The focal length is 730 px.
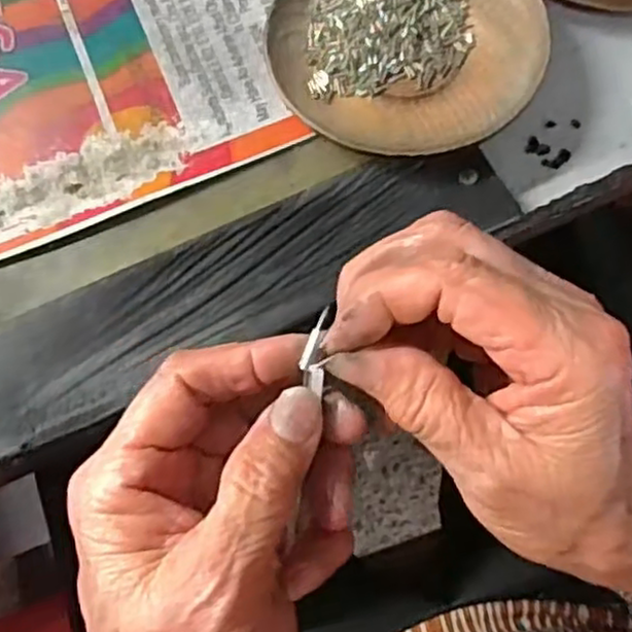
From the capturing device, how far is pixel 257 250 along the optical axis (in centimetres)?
28.5

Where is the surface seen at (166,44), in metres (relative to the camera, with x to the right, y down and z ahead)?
(-0.067, -0.123, 0.319)

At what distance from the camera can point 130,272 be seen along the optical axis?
0.28 m

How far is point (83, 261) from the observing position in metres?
0.29

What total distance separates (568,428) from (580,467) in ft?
0.04

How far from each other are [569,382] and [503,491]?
3.6cm

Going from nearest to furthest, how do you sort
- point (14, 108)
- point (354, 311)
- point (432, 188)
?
point (354, 311) → point (432, 188) → point (14, 108)

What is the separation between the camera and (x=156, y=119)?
0.31 meters

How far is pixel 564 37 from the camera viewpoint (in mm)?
312

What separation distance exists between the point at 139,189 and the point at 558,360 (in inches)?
7.36

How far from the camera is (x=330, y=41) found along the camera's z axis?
300 millimetres

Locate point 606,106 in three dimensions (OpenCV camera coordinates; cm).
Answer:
(12.6, -9.1, 30.7)

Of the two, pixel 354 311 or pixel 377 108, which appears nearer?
pixel 354 311

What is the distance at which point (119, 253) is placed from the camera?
290 mm

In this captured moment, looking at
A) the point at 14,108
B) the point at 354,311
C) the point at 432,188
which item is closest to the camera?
the point at 354,311

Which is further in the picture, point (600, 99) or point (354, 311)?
point (600, 99)

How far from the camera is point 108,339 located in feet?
0.92

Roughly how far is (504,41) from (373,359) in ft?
0.56

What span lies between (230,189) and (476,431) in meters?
0.15

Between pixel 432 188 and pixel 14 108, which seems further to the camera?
pixel 14 108

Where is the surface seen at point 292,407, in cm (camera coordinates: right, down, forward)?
(-0.7, 2.6, 21.4)

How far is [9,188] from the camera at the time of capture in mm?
303

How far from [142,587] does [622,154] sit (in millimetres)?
246
